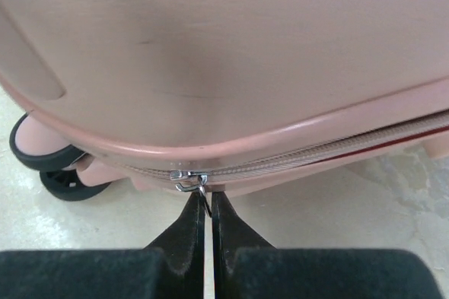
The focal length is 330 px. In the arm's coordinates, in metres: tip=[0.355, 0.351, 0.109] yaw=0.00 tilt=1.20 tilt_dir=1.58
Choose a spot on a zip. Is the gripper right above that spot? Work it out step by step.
Zip: pixel (246, 170)
Going straight down, the gripper lands at: (209, 204)
Gap right in the picture ≈ 0.013 m
Gap up in the picture ≈ 0.005 m
Picture right, in the arm's axes = (cos(yaw), sin(yaw)) = (cos(0.00), sin(0.00)) = (1.000, 0.000)
Picture up, in the arm's axes = (-sin(yaw), cos(yaw)) = (0.000, 1.000)
Move = gap right × picture right + gap up × picture up = 0.013 × (1.000, 0.000) + 0.005 × (0.000, 1.000) = (0.013, 0.005) m
New position = tip + move = (0.355, 0.351) + (0.013, 0.005) = (0.368, 0.356) m
Length of the move = √(0.013² + 0.005²) = 0.014 m
Lined up (within 0.02 m)? 0.014 < 0.02, so yes
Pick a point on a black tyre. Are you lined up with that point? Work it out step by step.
Black tyre: pixel (61, 181)
Going straight down, the gripper lands at: (209, 204)
Gap right in the picture ≈ -0.100 m
Gap up in the picture ≈ 0.029 m
Picture right, in the arm's axes = (cos(yaw), sin(yaw)) = (cos(0.00), sin(0.00)) = (1.000, 0.000)
Picture up, in the arm's axes = (-sin(yaw), cos(yaw)) = (0.000, 1.000)
Move = gap right × picture right + gap up × picture up = -0.100 × (1.000, 0.000) + 0.029 × (0.000, 1.000) = (-0.100, 0.029) m
New position = tip + move = (0.355, 0.351) + (-0.100, 0.029) = (0.255, 0.380) m
Length of the move = √((-0.100)² + 0.029²) = 0.104 m
Lined up (within 0.02 m)? 0.104 ≥ 0.02, so no
